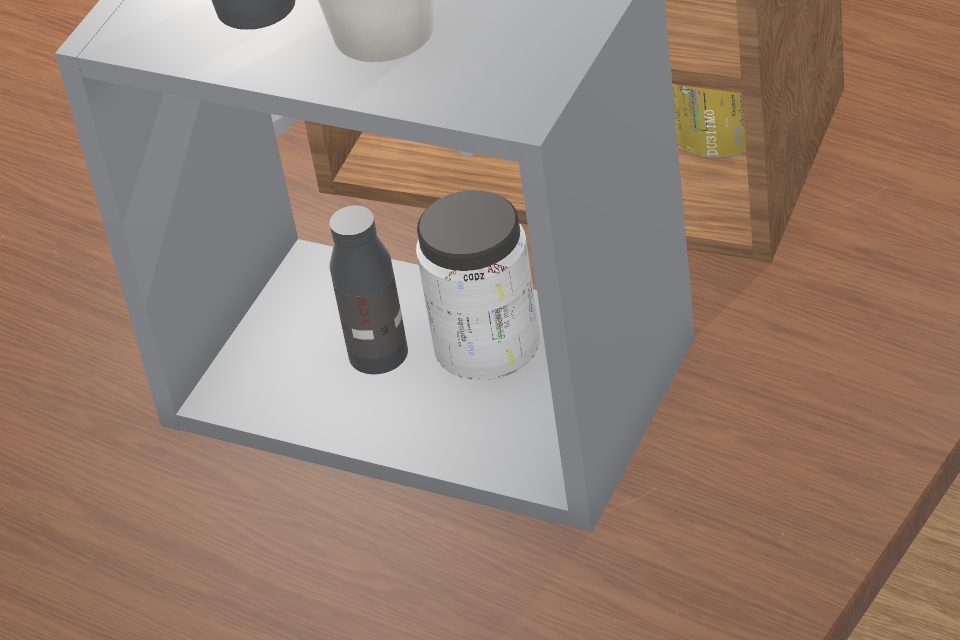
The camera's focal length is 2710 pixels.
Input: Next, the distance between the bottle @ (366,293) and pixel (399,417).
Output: Close to 0.09 m.
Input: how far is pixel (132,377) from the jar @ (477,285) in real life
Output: It comes to 0.29 m.
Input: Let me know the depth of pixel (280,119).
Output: Pixel (280,119) sits about 2.10 m away.
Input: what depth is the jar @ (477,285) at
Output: It's 1.80 m away.
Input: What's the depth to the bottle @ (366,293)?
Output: Looks like 1.83 m.
